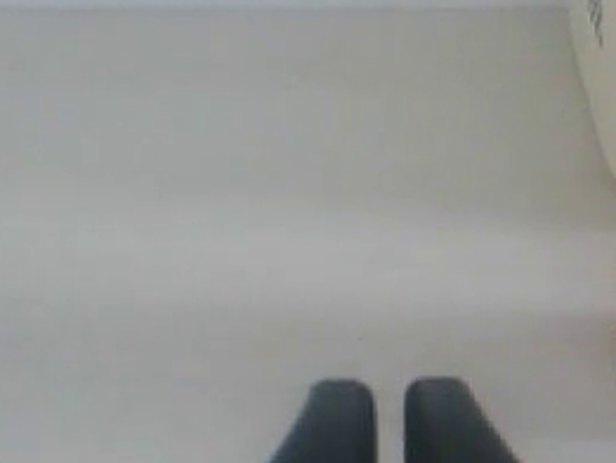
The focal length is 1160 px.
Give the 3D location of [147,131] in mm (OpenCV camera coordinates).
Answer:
(-77, -49, 566)

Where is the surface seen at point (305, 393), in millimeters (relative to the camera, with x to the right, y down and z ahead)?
(-1, 55, 399)

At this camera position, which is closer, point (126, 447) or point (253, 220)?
point (126, 447)

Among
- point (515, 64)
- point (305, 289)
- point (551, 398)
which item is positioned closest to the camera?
point (551, 398)

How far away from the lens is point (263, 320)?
1.424 feet

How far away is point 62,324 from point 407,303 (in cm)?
12.8

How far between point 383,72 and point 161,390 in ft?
0.85

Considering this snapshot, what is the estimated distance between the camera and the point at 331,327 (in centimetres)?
42.7

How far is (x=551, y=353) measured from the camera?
40.6cm

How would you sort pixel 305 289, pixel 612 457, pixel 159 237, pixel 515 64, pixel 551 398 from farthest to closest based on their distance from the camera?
pixel 515 64 > pixel 159 237 > pixel 305 289 > pixel 551 398 > pixel 612 457

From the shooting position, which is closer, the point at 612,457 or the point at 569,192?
the point at 612,457

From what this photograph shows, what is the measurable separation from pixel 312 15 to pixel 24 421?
0.35 meters

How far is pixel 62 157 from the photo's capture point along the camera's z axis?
1.801ft

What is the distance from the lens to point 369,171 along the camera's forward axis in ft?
1.71

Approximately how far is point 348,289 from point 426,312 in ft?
0.11

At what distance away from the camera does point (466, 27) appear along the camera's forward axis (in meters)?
0.65

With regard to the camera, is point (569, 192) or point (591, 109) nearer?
point (569, 192)

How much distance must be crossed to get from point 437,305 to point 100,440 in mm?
130

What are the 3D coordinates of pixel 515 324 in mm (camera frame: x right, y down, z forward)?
(76, 34, 420)

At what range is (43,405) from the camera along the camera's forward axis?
405 millimetres

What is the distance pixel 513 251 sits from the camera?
46.0 centimetres

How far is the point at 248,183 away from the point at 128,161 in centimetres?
6.2

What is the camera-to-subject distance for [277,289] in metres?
0.45
